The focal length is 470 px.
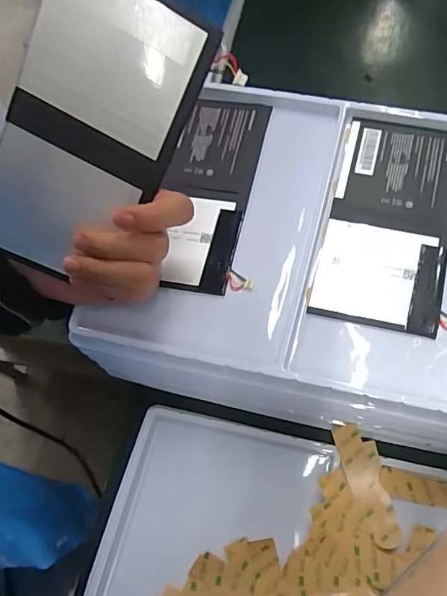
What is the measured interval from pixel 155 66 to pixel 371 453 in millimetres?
298

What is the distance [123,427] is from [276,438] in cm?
78.9

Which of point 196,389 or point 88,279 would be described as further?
point 196,389

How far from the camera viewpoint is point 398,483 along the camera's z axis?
334mm

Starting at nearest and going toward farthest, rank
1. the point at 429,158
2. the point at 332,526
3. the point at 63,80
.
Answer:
1. the point at 63,80
2. the point at 332,526
3. the point at 429,158

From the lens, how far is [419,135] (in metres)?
0.38

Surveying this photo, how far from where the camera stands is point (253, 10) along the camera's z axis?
67.4 cm

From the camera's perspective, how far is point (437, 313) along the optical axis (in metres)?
0.31

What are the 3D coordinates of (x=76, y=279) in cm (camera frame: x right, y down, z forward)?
(-9.3, -0.9, 31.7)

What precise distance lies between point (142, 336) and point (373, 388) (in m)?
0.17

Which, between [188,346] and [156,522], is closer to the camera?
[188,346]

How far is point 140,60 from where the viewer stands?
28.7 centimetres

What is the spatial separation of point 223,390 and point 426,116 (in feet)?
0.89

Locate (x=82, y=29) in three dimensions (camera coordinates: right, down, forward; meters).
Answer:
(-0.075, -0.145, 0.286)

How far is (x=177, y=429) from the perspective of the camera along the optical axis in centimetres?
39.2

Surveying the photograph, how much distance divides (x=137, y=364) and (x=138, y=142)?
0.15 meters

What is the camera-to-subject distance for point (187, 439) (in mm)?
392

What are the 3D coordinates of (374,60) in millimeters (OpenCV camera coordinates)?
(187, -285, 591)

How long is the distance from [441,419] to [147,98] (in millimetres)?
267

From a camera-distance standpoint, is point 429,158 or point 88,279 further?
point 429,158

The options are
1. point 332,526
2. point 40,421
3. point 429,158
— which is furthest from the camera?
point 40,421

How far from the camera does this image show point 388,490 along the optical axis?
333 mm

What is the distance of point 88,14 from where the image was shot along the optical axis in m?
0.28
